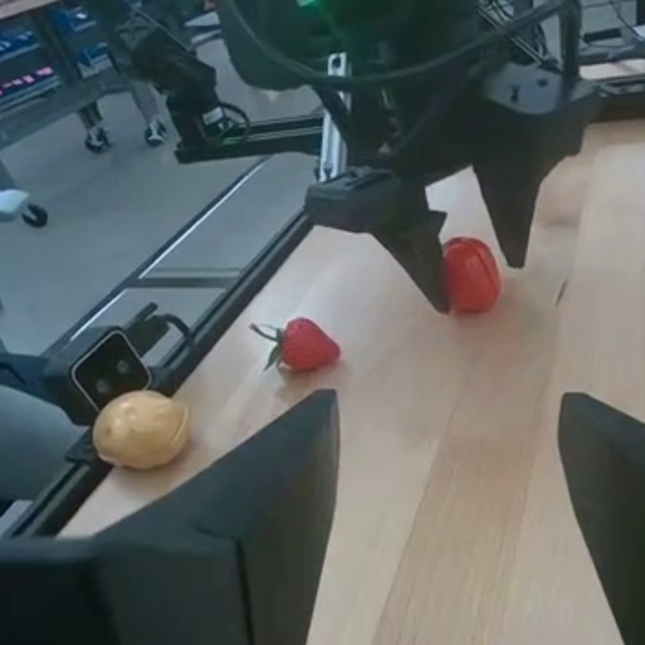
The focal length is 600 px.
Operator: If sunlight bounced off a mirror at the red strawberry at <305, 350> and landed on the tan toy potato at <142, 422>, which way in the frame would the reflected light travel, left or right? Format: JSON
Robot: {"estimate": "left"}
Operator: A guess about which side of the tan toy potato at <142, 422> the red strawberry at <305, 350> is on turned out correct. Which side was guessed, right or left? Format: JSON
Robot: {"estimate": "right"}
